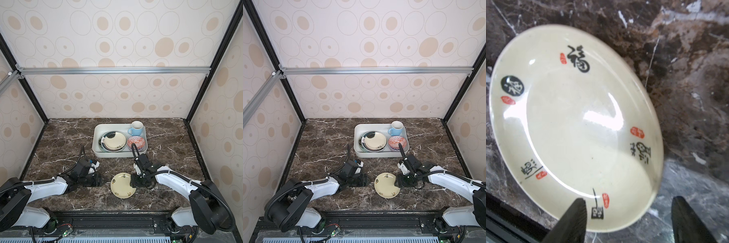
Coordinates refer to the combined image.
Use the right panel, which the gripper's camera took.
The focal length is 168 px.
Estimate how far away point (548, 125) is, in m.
0.143
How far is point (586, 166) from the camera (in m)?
0.141
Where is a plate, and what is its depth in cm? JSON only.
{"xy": [576, 128], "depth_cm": 13.5}
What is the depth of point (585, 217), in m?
0.096
